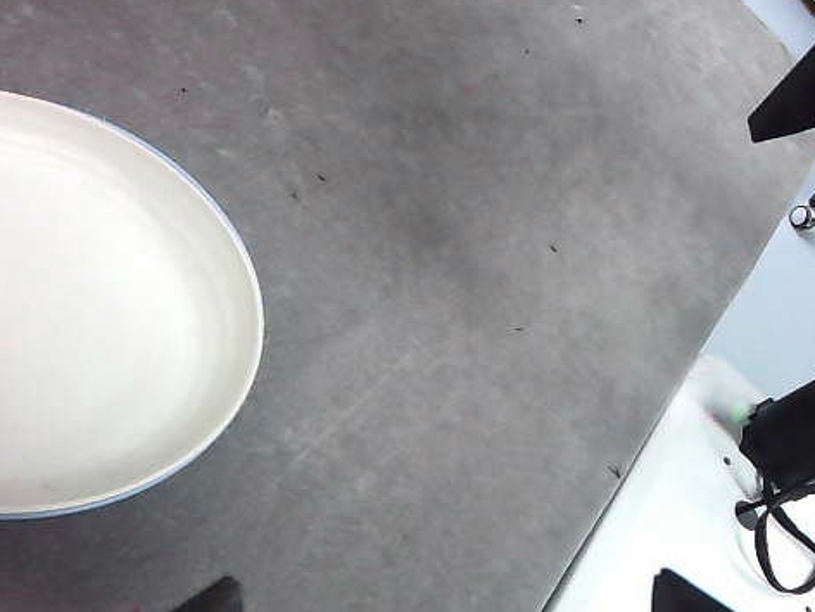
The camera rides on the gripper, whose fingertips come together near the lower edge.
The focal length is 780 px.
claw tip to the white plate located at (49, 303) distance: 283 millimetres
